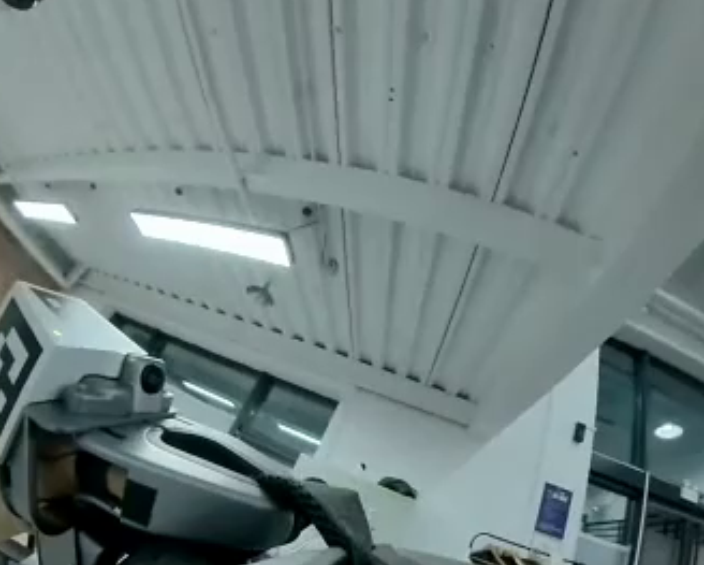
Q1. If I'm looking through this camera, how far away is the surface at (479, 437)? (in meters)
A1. About 3.26 m.

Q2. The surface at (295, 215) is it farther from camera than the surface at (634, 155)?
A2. Yes.

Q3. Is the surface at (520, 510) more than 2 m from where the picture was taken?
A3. Yes.

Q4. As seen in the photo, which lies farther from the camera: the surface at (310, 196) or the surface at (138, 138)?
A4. The surface at (138, 138).

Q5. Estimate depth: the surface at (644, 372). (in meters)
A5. About 4.62 m.

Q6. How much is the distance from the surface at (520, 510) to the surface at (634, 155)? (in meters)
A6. About 3.50 m.

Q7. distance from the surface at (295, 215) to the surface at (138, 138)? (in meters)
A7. About 1.39 m.

